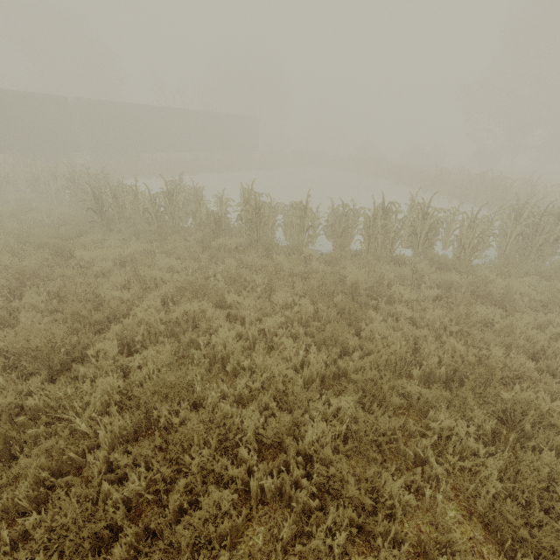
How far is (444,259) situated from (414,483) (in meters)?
6.24

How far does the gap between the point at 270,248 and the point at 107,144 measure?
23.0 metres

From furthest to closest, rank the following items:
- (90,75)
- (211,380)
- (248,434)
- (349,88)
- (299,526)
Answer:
(349,88) > (90,75) > (211,380) > (248,434) > (299,526)

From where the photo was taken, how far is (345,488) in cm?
247

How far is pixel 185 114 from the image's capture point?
2708 centimetres

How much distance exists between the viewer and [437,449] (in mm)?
3330

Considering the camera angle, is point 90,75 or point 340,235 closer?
point 340,235

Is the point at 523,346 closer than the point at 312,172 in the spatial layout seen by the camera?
Yes

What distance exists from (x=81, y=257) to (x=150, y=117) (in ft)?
76.8

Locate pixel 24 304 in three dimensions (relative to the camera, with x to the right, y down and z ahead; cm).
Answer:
(-487, 46, 533)

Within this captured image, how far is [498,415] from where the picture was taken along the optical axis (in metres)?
3.73

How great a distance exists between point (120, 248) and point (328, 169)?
3384cm

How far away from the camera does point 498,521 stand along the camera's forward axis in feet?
8.35

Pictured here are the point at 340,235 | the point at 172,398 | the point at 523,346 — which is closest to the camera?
the point at 172,398

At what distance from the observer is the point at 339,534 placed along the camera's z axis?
236 centimetres

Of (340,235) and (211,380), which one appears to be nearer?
(211,380)

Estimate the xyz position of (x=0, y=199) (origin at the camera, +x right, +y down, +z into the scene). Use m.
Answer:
(-12.46, -3.57, 12.48)

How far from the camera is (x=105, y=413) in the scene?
347cm

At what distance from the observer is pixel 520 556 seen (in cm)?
225
